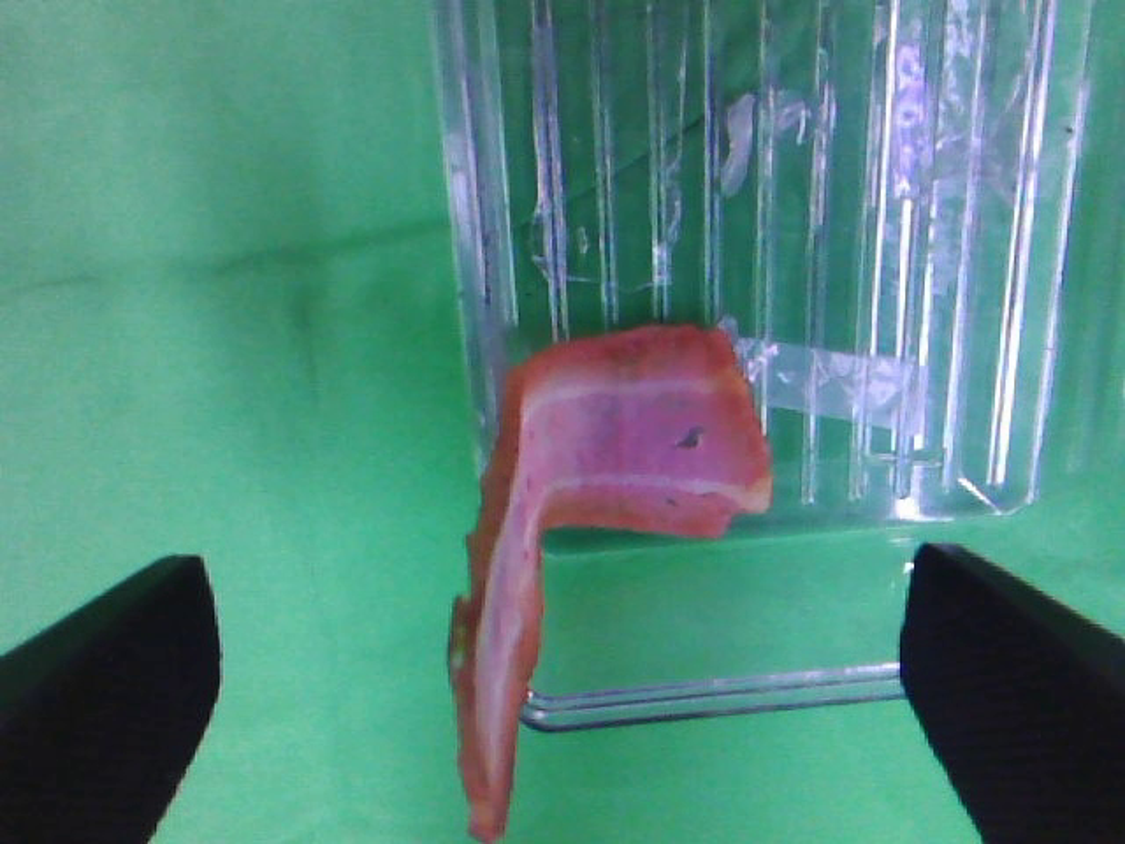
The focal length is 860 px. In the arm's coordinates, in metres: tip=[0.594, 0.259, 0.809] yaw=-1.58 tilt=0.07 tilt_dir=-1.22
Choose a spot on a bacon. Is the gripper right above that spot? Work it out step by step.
Bacon: pixel (630, 431)
Where the gripper would land: (535, 440)
Gap right in the image ≈ 0.021 m
Gap up in the image ≈ -0.002 m
Image right, in the arm's axes = (cos(yaw), sin(yaw)) = (cos(-1.58), sin(-1.58)) = (-0.009, -1.000)
Image up, in the arm's axes = (-sin(yaw), cos(yaw)) = (1.000, -0.009)
Move = gap right × image right + gap up × image up = 0.021 × (-0.009, -1.000) + (-0.002) × (1.000, -0.009) = (-0.002, -0.021) m
New position = tip + move = (0.594, 0.259) + (-0.002, -0.021) = (0.592, 0.238) m
Length of the move = √((-0.002)² + (-0.021)²) = 0.021 m
Lined up (within 0.02 m)? 0.021 ≥ 0.02, so no
